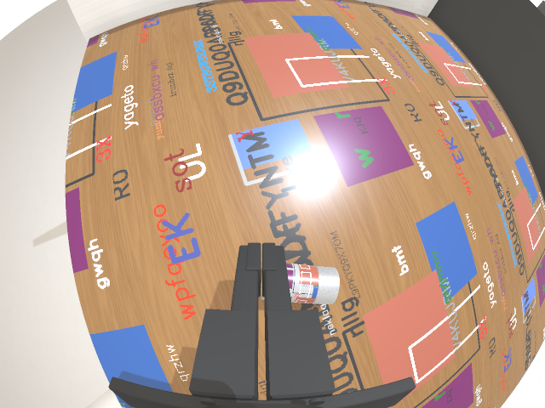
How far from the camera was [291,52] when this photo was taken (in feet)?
0.958

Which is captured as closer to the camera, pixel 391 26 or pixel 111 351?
pixel 111 351

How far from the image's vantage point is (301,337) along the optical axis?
3.44 inches

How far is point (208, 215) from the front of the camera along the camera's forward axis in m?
0.214

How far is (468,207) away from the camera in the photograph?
25.7cm

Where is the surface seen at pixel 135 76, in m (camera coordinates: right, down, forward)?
(-0.188, -0.177, 0.253)

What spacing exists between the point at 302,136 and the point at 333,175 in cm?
5.5

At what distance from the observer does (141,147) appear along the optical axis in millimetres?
225

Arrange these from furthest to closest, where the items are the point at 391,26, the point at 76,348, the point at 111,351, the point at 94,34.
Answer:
the point at 76,348 → the point at 391,26 → the point at 94,34 → the point at 111,351

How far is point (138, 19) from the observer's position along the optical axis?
0.296 metres

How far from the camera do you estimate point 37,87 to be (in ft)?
3.365

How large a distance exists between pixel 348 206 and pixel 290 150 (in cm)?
8.5

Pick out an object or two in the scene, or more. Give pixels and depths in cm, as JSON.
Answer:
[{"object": "battery", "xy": [312, 284], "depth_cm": 17.5}]

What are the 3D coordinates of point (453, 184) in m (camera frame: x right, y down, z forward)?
(0.256, -0.028, 0.264)

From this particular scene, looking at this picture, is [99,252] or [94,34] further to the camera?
[94,34]

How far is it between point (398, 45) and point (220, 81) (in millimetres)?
364

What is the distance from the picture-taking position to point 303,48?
0.299 metres

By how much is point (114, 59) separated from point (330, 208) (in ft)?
1.256
